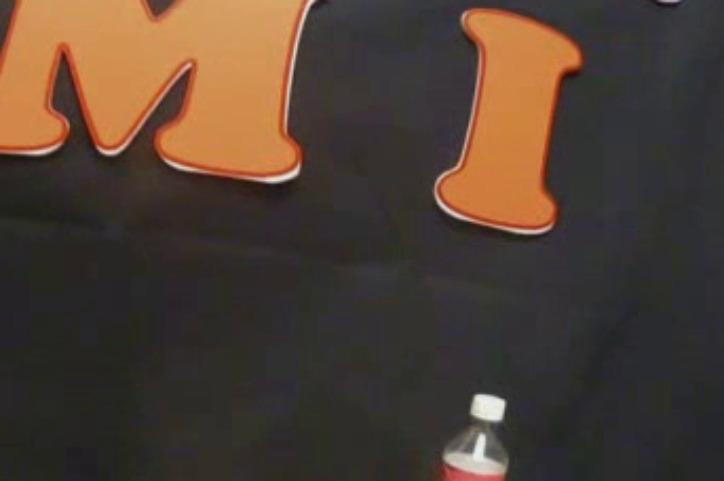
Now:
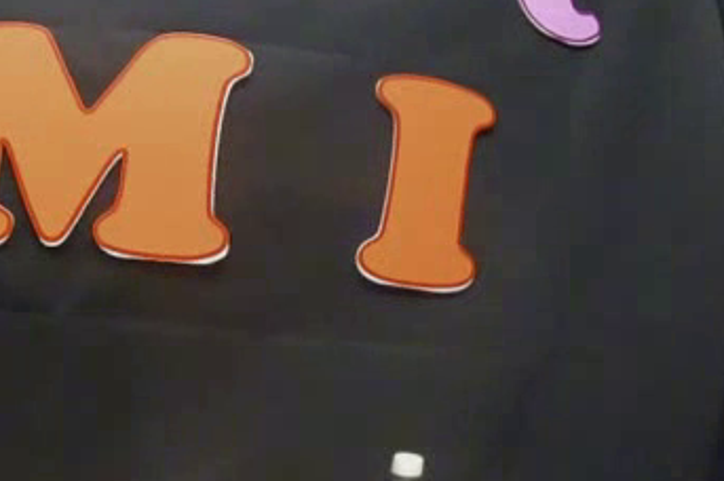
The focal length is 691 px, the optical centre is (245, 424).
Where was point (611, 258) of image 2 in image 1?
[693, 215]
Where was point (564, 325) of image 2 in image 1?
[644, 281]
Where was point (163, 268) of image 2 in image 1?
[229, 185]
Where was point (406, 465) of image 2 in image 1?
[486, 408]
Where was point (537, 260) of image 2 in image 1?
[619, 211]
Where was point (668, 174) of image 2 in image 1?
out of view
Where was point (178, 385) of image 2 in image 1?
[238, 313]
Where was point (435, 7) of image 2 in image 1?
out of view
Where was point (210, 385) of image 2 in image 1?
[272, 315]
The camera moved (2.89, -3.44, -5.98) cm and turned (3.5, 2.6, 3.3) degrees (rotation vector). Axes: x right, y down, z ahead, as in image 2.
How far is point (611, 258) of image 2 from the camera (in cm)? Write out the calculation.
In image 1: (693, 215)
Lens distortion: too large to triangulate
Depth by eye ~ 78.4 cm
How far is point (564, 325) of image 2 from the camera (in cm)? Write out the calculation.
In image 1: (644, 281)
Lens distortion: too large to triangulate
Depth by eye ~ 79.8 cm
